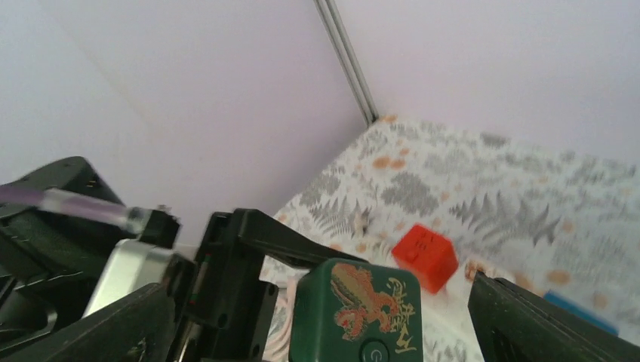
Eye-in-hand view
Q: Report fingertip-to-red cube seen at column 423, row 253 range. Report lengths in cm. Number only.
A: 35.0
